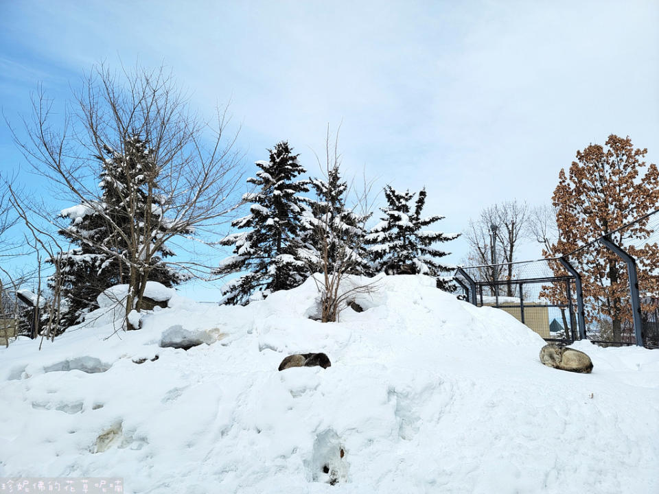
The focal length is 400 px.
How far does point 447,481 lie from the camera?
10.2ft

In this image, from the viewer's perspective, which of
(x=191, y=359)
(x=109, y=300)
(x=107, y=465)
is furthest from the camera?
(x=109, y=300)

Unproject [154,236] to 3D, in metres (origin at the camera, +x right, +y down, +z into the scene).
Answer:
(-3.47, -0.21, 7.87)

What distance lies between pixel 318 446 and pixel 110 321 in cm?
758

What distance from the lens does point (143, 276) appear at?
8078mm

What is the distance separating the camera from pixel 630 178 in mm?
14172

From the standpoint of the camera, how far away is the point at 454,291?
752 inches

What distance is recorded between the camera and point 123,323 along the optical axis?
7.33m

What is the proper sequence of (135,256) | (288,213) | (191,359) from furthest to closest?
(288,213)
(135,256)
(191,359)

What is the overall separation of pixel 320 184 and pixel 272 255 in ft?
11.8

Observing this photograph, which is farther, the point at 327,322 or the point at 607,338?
the point at 607,338

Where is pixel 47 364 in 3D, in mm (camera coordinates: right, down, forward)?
(-3861, 1609, 5441)

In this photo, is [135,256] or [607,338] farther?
[607,338]

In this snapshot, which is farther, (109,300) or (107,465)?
(109,300)

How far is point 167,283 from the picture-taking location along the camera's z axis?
614 inches

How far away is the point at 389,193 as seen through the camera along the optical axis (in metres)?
19.4

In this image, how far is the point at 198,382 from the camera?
427 cm

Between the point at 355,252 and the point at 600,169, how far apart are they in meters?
11.6

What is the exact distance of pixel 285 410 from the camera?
12.1ft

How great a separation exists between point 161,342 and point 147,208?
311 cm

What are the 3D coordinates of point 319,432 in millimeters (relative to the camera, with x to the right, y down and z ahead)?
(-87, 1629, 3492)

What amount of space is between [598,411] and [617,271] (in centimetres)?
1164

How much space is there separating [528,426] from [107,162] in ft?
27.5
